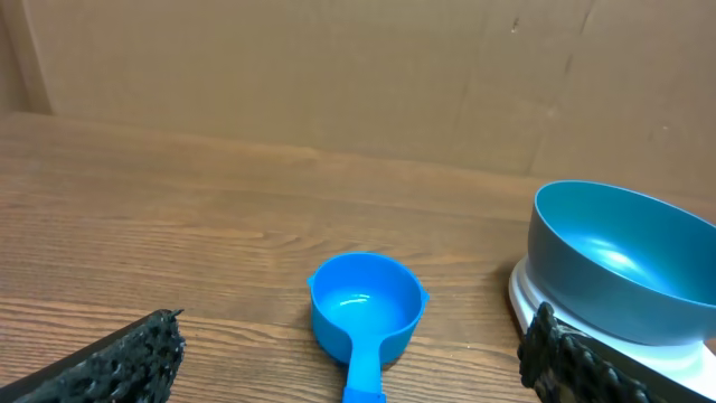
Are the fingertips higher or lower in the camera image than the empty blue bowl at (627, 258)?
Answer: The fingertips are lower in the camera image.
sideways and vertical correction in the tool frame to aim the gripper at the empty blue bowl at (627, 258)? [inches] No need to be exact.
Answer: It's 10 inches right and 5 inches down.
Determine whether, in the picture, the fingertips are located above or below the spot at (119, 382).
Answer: The fingertips appear above the spot at (119, 382) in the picture.
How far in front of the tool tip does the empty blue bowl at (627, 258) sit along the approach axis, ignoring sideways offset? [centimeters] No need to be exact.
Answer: 23 centimeters ahead.
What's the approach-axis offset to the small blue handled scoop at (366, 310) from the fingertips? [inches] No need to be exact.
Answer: About 7 inches, forward only.
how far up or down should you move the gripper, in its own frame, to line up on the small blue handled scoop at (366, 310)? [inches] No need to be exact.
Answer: It's 6 inches down.
